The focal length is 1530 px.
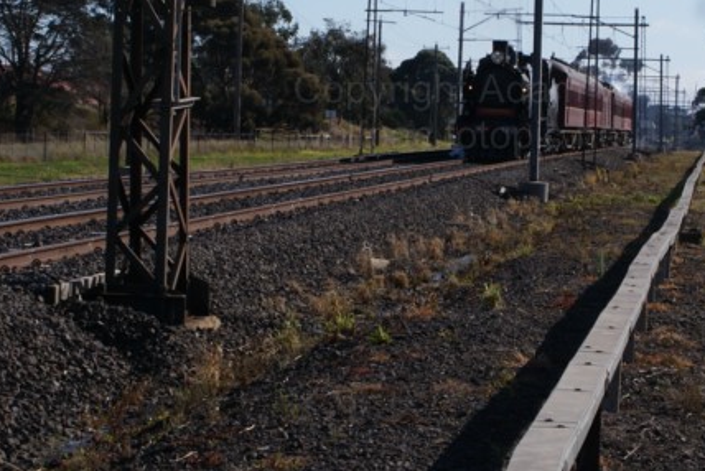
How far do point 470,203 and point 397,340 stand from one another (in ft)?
54.3

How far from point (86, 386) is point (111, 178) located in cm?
238

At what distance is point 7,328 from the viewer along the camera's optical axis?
11137 mm

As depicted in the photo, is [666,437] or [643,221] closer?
[666,437]

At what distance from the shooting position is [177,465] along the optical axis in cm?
767

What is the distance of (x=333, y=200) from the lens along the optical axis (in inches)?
1070

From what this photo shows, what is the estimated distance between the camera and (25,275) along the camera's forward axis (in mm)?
13768

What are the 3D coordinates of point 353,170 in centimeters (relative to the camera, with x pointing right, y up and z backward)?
(3, 184, -4323)

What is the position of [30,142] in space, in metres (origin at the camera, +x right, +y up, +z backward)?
(-10.15, 2.97, -49.20)

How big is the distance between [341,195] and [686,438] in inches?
855

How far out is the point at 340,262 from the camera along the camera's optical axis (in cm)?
1806

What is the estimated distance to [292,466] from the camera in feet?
24.0

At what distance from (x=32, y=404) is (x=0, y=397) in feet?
0.71

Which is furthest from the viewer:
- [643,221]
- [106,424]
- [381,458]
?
[643,221]

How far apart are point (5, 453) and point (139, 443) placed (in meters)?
0.75

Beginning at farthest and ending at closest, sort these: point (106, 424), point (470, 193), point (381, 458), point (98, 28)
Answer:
point (98, 28)
point (470, 193)
point (106, 424)
point (381, 458)

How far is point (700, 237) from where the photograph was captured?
68.5 ft

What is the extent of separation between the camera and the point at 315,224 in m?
21.3

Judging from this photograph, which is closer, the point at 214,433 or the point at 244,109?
the point at 214,433

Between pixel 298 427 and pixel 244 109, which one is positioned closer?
pixel 298 427

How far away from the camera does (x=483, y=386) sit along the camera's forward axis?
9.25 meters

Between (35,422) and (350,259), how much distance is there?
891cm

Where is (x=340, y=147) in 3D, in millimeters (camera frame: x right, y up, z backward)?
(-579, 4198, -73009)
